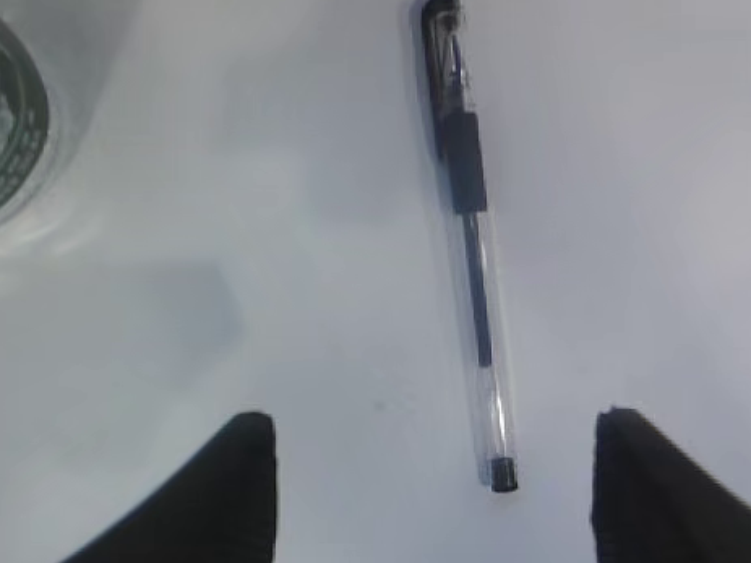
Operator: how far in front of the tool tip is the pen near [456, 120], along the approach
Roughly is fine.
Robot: 13 centimeters.
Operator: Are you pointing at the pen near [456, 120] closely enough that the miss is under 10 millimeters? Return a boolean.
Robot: False
